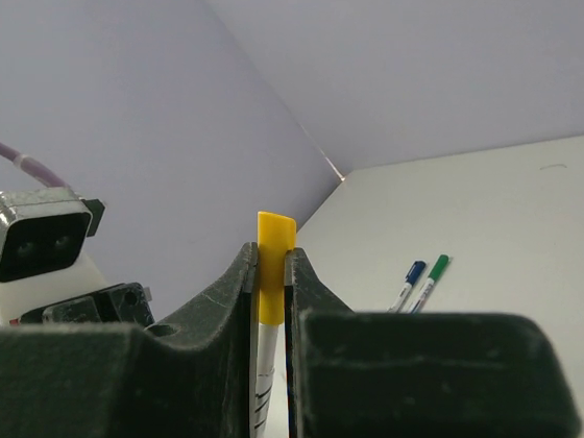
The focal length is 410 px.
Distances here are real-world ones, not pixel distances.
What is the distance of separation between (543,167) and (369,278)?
0.294m

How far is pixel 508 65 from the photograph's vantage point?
565 mm

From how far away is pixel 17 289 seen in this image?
20.5 cm

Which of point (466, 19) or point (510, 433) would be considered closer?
point (510, 433)

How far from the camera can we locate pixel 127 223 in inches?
31.40

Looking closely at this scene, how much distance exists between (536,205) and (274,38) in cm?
58.6

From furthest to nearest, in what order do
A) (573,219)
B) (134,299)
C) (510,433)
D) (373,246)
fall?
1. (373,246)
2. (573,219)
3. (134,299)
4. (510,433)

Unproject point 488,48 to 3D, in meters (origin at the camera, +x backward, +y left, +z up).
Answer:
(-0.566, -0.278, 0.241)

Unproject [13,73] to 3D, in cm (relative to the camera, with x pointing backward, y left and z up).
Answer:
(-69.7, 48.4, 25.2)

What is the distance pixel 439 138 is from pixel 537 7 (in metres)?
0.283

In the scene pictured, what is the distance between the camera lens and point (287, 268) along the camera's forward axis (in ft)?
0.410

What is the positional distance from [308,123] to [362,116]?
6.98 inches

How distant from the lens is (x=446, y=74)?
2.099ft

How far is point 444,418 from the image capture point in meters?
0.031

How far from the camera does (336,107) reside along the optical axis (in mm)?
871

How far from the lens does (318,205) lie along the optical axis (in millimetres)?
1030

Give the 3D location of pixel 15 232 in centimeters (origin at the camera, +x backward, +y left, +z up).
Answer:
(-18.9, 12.8, -0.6)

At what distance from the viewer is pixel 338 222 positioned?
0.839 metres

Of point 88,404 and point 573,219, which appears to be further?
point 573,219

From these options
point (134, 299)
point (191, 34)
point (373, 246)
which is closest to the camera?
point (134, 299)

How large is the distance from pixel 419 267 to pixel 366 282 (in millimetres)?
93

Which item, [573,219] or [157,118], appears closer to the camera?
[573,219]

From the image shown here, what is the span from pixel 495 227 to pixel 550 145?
173 millimetres
